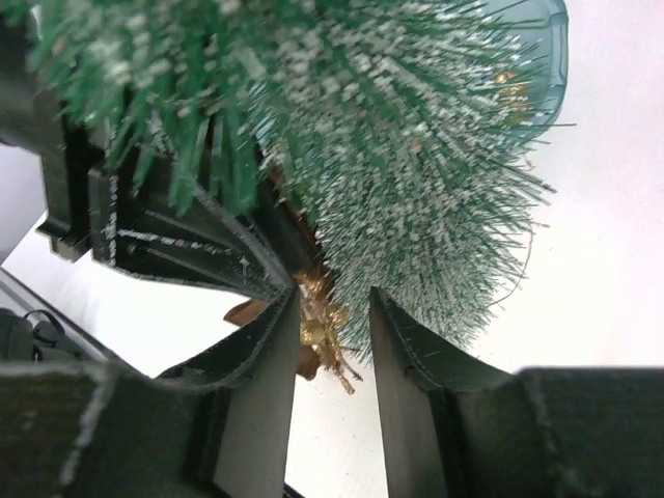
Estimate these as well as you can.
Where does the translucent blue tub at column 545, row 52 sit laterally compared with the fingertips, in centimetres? right by 22.3 centimetres
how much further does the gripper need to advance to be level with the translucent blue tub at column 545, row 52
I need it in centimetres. 35.2 centimetres
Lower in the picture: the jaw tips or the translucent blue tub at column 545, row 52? the jaw tips
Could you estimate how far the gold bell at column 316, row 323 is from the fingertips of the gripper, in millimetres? 76 millimetres
